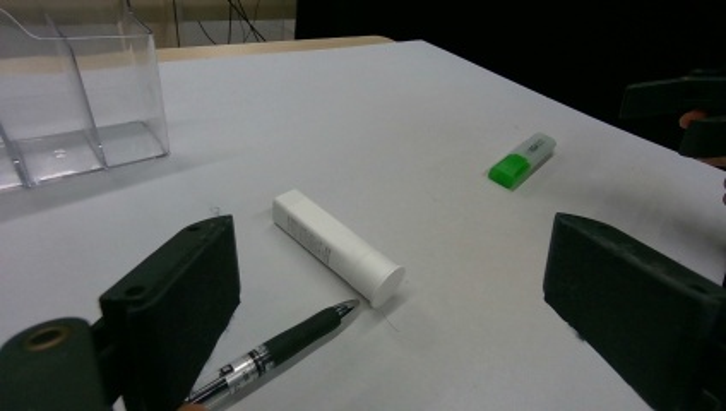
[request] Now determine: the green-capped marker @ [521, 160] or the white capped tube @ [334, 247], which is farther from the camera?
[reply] green-capped marker
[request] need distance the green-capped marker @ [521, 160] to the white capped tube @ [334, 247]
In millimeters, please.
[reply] 221
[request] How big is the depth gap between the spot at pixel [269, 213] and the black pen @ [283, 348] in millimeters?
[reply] 78
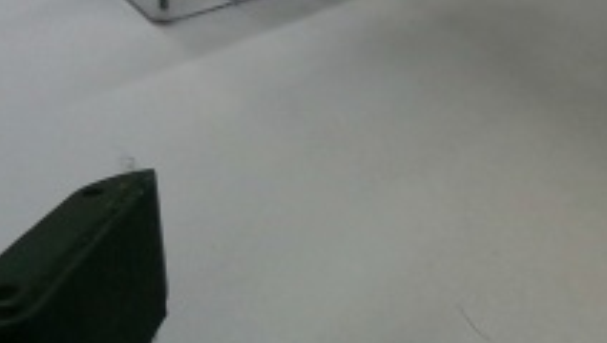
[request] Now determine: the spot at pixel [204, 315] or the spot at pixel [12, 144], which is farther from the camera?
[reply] spot at pixel [12, 144]
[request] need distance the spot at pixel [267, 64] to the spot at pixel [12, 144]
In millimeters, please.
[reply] 105
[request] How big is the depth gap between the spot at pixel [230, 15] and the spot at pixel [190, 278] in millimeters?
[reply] 111
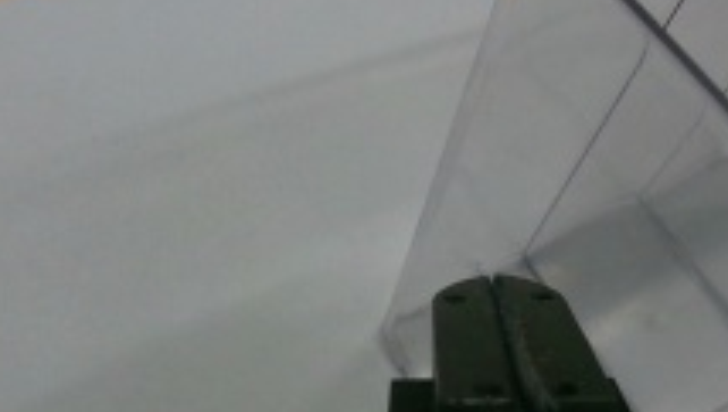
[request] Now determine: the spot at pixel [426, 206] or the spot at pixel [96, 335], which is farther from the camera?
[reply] spot at pixel [426, 206]
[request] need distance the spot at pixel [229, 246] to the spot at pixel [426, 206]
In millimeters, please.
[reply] 48
